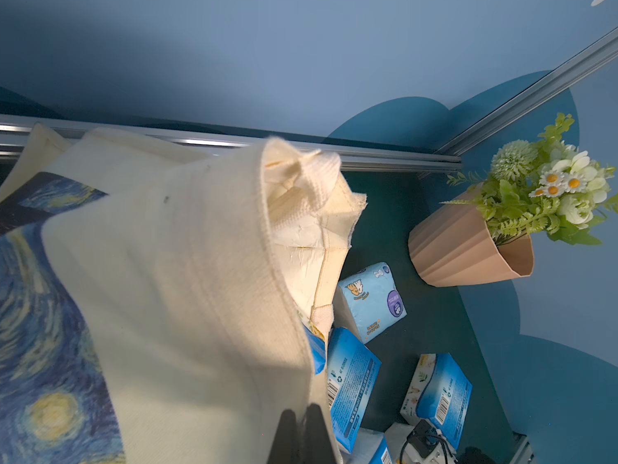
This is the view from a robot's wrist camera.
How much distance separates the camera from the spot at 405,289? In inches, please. In camera coordinates, the spot at 405,289 has a depth of 23.7in.
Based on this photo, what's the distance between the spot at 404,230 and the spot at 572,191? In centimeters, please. The distance from the spot at 404,230 to the spot at 572,191 is 30.1cm.
